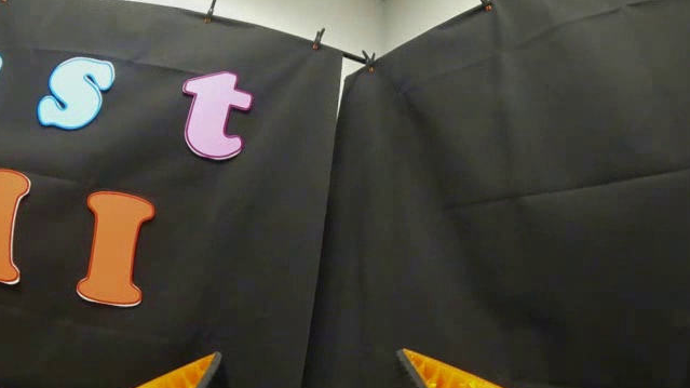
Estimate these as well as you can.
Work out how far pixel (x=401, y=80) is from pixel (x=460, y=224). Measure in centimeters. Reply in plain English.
Best guess: 51.4 cm.
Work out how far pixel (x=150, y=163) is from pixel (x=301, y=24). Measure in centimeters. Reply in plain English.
Best guess: 145.9 cm.
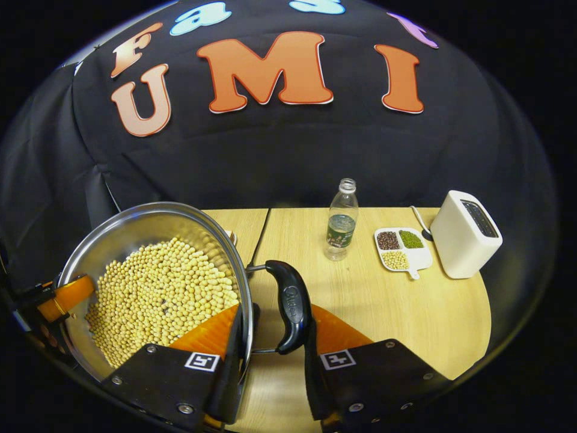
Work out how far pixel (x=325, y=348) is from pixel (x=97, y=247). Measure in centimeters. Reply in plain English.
Best guess: 30.2 cm.
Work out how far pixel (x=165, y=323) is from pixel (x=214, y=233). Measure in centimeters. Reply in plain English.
Best guess: 12.2 cm.
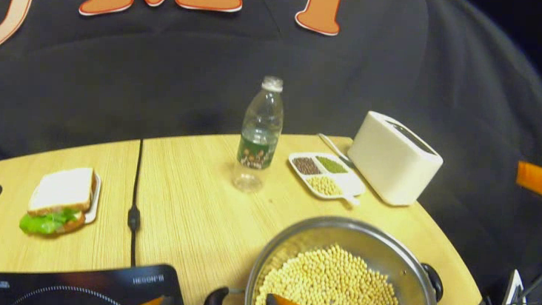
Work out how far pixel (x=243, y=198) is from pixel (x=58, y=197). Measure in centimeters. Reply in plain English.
Best guess: 29.6 cm.
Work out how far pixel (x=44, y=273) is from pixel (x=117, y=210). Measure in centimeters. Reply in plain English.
Best guess: 16.5 cm.
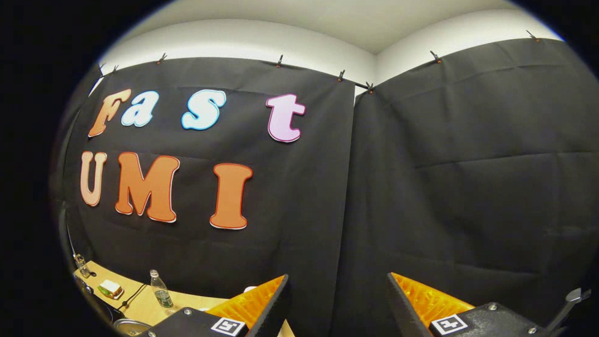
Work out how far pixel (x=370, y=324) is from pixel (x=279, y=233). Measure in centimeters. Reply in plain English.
Best guess: 64.0 cm.
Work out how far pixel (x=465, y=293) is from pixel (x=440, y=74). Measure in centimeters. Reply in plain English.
Best guess: 92.8 cm.
